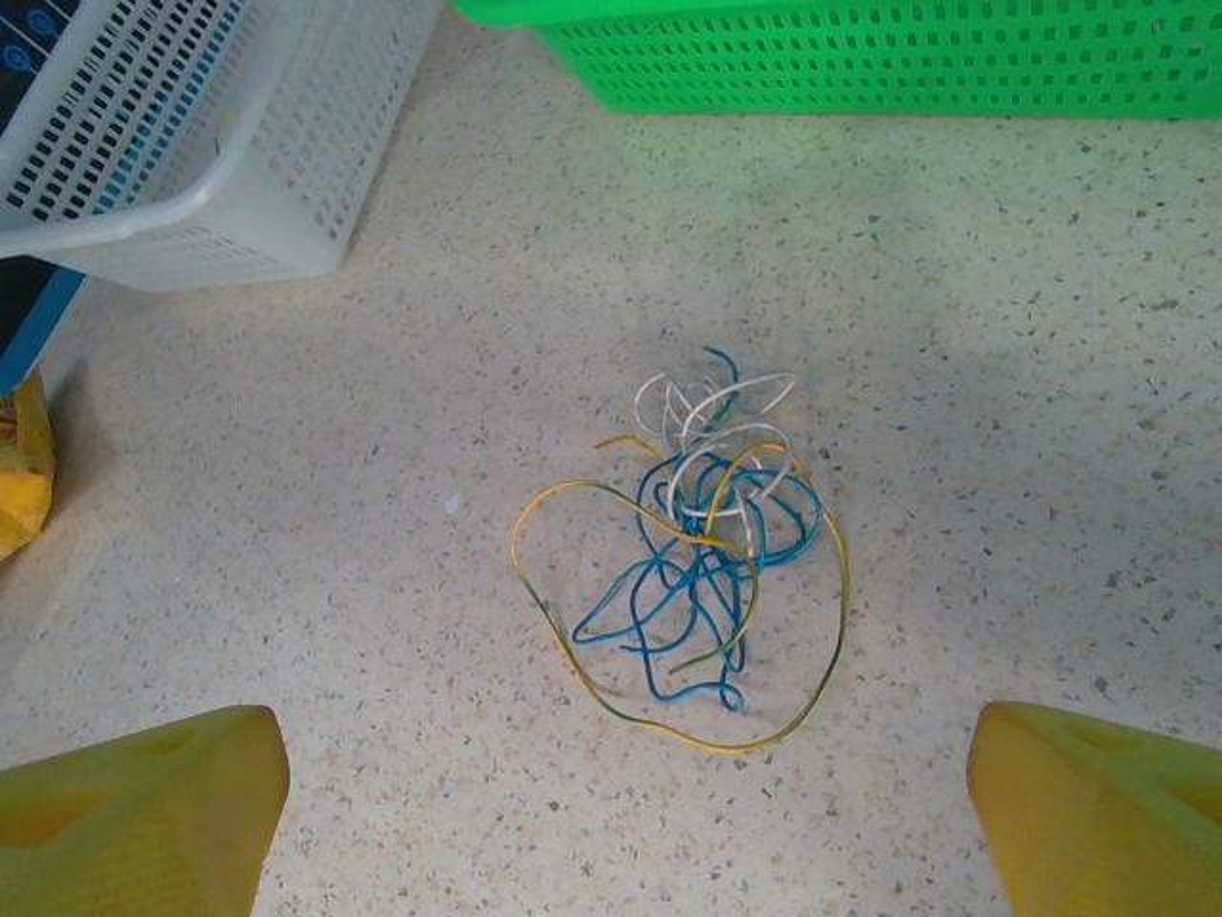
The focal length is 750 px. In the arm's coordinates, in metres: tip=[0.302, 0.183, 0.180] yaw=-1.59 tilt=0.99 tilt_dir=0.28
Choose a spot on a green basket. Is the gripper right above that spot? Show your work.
Green basket: pixel (1051, 58)
Going straight down, the gripper lands at: (842, 800)
Error right in the image ~ 0.108 m
Error up in the image ~ 0.226 m
Image right, in the arm's axes = (cos(yaw), sin(yaw)) = (cos(-1.59), sin(-1.59)) = (-0.019, -1.000)
Image up, in the arm's axes = (-sin(yaw), cos(yaw)) = (1.000, -0.019)
Move = error right * image right + error up * image up = 0.108 * (-0.019, -1.000) + 0.226 * (1.000, -0.019) = (0.224, -0.112) m
New position = tip + move = (0.302, 0.183) + (0.224, -0.112) = (0.526, 0.071) m
Distance to move = sqrt(0.224**2 + (-0.112)**2) = 0.250 m
Lined up (within 0.02 m)? 0.250 >= 0.02, so no
